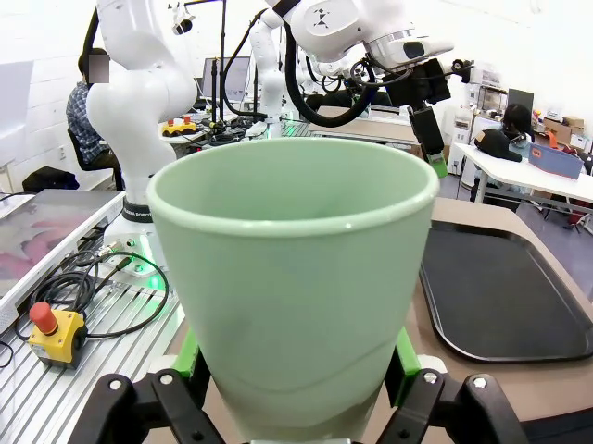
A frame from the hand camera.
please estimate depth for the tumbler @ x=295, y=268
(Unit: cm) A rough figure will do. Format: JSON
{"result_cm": 6}
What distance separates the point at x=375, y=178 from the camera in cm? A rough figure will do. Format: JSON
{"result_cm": 11}
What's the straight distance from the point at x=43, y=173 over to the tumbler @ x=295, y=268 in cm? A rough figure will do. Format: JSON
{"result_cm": 281}
